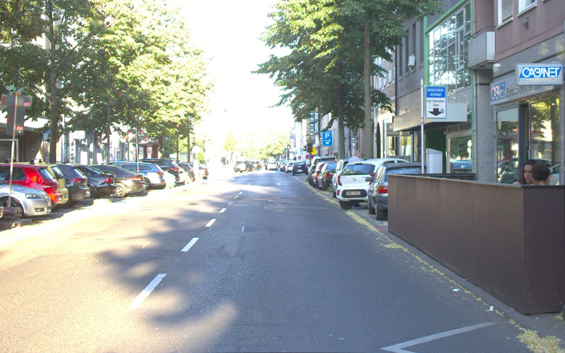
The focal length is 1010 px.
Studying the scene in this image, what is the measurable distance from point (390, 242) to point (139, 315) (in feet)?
31.7

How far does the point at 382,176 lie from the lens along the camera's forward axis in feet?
88.4

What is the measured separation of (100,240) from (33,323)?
9821mm

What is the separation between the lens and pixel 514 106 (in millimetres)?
32974

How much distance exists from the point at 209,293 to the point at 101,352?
330 cm

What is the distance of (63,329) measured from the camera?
345 inches

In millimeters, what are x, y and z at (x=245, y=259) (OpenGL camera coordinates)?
(-508, -1267, -14779)

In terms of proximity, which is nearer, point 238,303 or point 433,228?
point 238,303

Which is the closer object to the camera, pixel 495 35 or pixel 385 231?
pixel 385 231

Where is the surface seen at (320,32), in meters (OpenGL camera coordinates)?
(1.36, 4.77, -34.46)

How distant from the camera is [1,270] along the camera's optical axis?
14.0 m

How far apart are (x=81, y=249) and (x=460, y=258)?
6569mm

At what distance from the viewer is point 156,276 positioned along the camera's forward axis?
1257cm

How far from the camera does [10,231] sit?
21545mm

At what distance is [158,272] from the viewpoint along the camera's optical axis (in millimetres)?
12870

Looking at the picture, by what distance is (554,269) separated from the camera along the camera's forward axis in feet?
31.9

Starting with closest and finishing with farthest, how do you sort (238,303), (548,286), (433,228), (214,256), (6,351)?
(6,351), (548,286), (238,303), (214,256), (433,228)

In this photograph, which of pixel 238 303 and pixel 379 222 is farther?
pixel 379 222

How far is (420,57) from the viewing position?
46.8 m

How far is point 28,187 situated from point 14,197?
42cm

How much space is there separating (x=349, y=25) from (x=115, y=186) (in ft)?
35.2

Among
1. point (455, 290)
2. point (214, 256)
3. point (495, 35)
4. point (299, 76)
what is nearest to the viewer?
point (455, 290)

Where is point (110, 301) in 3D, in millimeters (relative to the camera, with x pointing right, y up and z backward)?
(-1778, -1329, -10529)
